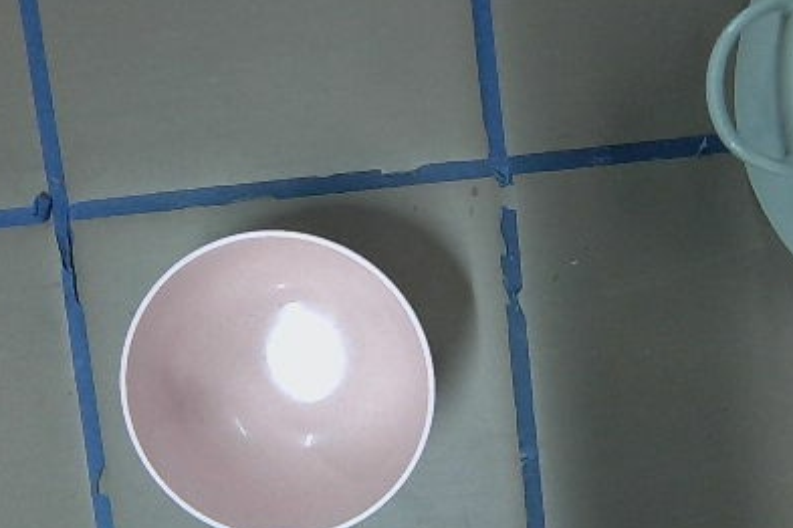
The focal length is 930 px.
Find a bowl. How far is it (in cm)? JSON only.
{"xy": [279, 369], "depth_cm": 50.1}
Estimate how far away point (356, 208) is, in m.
0.49
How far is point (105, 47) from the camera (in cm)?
49.5
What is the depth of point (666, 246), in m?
0.48
